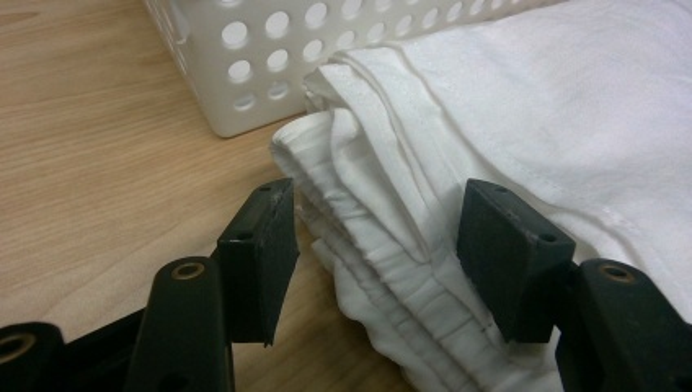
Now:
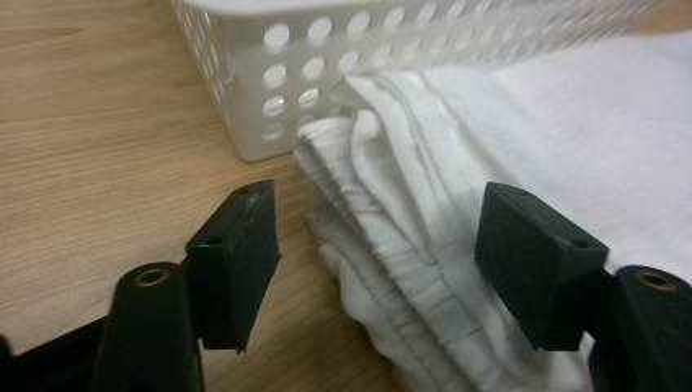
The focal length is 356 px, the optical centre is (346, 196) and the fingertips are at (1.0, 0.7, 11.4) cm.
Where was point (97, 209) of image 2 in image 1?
[66, 197]
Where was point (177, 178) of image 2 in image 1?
[149, 160]
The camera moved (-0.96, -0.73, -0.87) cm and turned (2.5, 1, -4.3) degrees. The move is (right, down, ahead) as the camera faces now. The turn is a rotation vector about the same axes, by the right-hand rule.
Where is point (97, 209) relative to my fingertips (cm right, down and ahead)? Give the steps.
In image 1: (66, 197)
Lens distortion: small
Without the rotation = (66, 197) rotated by (-2.5, -1, 4.3) degrees = (56, 191)
Shift in x = 56 − 97 = -41 px
Pixels from centre = 56 − 346 = -290 px
Depth = (focal length × move right − pixels from centre × move ahead) ÷ shift = (356 × (-0.96) − (-290) × (-0.87)) ÷ (-41) = (-341.76 − 252.3) ÷ (-41) = -594.06 ÷ (-41) = 14.5 cm
Right of the camera ≈ -10.3 cm
Down from the camera ≈ 0.6 cm
From the fingertips = (right, down, depth) − fingertips = (-10.3, 0.6, 14.5) − (1.0, 0.7, 11.4) = (-11.3, -0.1, 3.1) cm
If I closed now, would that point be between the fingertips? no
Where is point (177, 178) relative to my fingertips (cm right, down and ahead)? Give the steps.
In image 1: (149, 160)
Lens distortion: small
Without the rotation = (149, 160) rotated by (-2.5, -1, 4.3) degrees = (144, 160)
Shift in x = 144 − 177 = -33 px
Pixels from centre = 144 − 346 = -202 px
Depth = (focal length × move right − pixels from centre × move ahead) ÷ shift = (356 × (-0.96) − (-202) × (-0.87)) ÷ (-33) = (-341.76 − 175.74) ÷ (-33) = -517.5 ÷ (-33) = 15.7 cm
Right of the camera = (x − centre x) × depth ÷ focal length = (177 − 346) × 15.7 ÷ 356 = -7.5 cm
Down from the camera = (y − centre y) × depth ÷ focal length = (178 − 196) × 15.7 ÷ 356 = -0.8 cm
From the fingertips = (right, down, depth) − fingertips = (-7.5, -0.8, 15.7) − (1.0, 0.7, 11.4) = (-8.5, -1.5, 4.3) cm
If I closed now, would that point be between the fingertips? no
